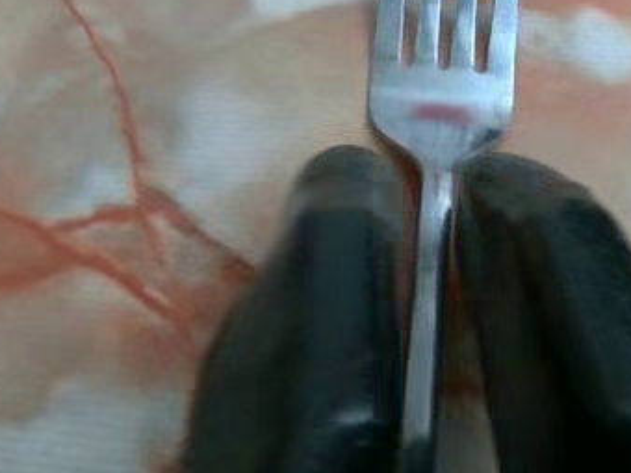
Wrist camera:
Prompt: Is the distance from the camera to point (x=444, y=401) smaller than the distance from the camera to point (x=251, y=73)? Return a boolean.
Response: true

Prompt: How far is the silver fork at pixel (x=444, y=93) from where the picture was taken? Roughly is fine.
Response: about 12 centimeters

Prompt: Give the 3D distance separating the silver fork at pixel (x=444, y=93) and point (x=62, y=67). Roughly is fine.
Response: about 7 centimeters

Prompt: Distance of point (x=589, y=286) from the lens? Roughly is fine.
Response: about 7 centimeters

Prompt: From the camera, how far is point (x=346, y=45)? Roughly is fine.
Response: about 13 centimeters

Prompt: If I'm looking through this camera, how far away is point (x=186, y=325)? Roughly is fine.
Response: about 11 centimeters

